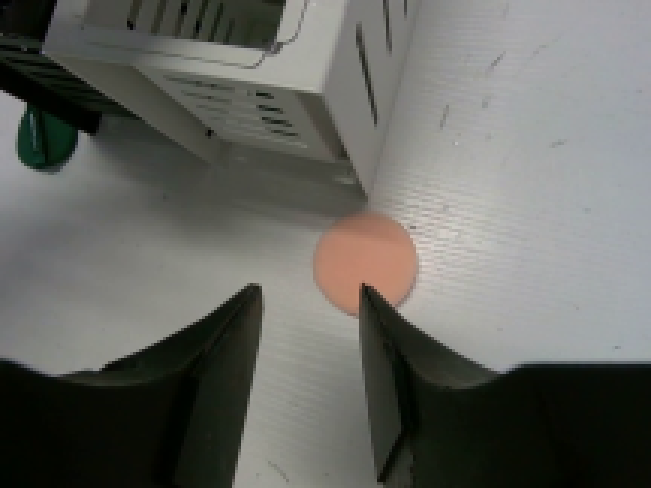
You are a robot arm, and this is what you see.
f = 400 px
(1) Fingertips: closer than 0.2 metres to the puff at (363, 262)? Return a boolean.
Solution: True
